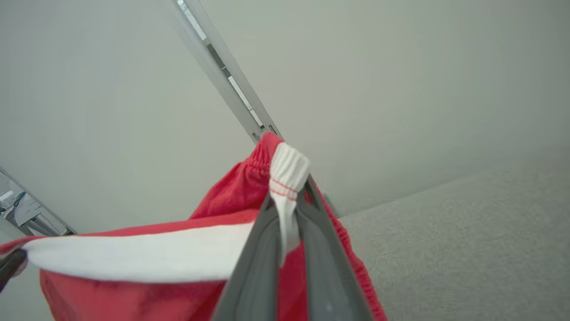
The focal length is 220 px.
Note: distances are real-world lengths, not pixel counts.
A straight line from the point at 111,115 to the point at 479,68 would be 97 cm long.
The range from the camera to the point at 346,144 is 59 cm.
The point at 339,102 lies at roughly 54 cm from the camera.
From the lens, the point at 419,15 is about 44 cm away.
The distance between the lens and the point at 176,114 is 62 cm.
